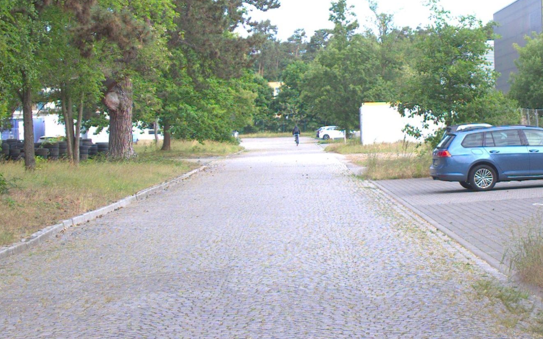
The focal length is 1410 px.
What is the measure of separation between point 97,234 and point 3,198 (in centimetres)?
211

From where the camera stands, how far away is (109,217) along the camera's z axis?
88.4ft

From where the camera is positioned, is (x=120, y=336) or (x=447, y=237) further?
(x=447, y=237)

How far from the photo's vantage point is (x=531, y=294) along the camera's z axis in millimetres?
12809

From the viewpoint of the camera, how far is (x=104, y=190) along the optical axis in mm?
31196

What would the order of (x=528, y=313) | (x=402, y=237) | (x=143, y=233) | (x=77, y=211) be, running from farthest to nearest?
(x=77, y=211), (x=143, y=233), (x=402, y=237), (x=528, y=313)

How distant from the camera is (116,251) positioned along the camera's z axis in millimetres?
18444

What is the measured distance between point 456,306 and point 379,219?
11995 millimetres

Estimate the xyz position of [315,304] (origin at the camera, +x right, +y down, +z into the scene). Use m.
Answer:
(0.38, 1.16, 12.25)

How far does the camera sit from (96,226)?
23871 mm

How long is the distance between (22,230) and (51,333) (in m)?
10.4

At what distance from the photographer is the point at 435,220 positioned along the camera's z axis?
24.7m

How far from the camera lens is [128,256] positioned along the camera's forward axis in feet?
58.1

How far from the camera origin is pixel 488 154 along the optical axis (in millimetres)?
32672

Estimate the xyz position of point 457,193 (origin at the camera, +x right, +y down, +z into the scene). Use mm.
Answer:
(4232, 555, 31970)

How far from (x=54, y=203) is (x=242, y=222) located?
16.3 feet

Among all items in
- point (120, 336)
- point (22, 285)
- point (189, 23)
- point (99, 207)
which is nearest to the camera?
point (120, 336)

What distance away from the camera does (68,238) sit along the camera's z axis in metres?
21.8

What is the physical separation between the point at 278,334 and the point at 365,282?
361 centimetres

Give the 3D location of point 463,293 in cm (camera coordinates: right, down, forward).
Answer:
(178, 114, 1308)

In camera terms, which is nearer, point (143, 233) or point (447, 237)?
point (447, 237)

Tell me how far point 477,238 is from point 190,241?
163 inches

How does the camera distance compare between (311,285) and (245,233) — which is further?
(245,233)
